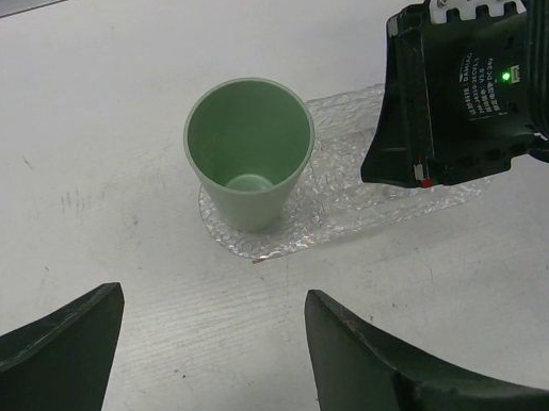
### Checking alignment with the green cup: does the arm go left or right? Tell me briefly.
To center on the green cup, the arm must translate right.

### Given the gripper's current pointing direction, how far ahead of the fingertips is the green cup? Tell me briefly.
Along the tool axis, the green cup sits beyond the tool tip by 21.0 centimetres.

